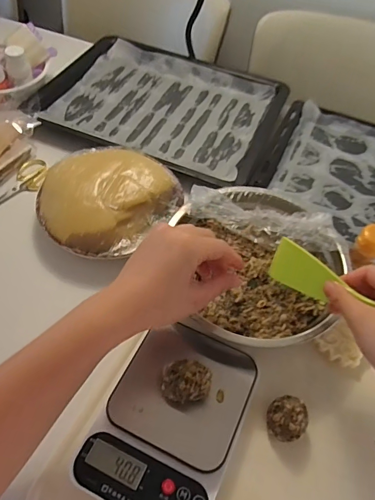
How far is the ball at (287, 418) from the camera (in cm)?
40.2
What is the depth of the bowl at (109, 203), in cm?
54.9
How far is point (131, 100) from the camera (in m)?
0.698
